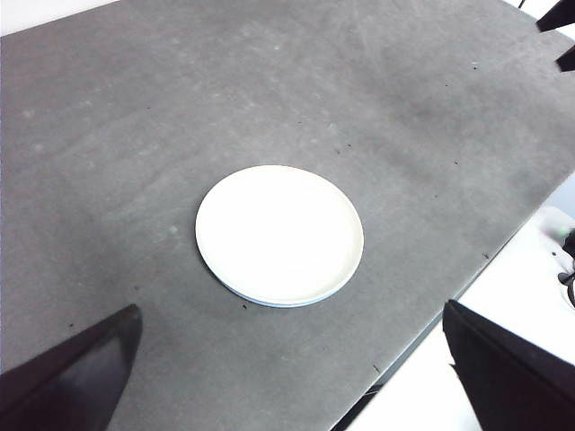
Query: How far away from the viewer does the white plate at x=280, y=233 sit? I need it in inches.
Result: 20.2 in
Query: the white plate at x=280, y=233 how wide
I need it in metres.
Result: 0.207 m
